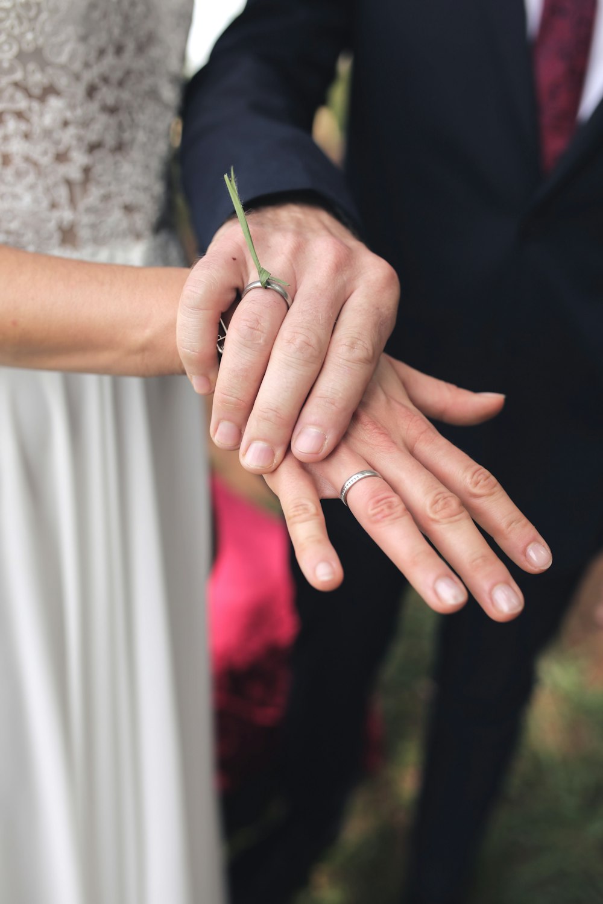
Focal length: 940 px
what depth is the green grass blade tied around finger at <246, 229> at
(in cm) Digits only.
42.6
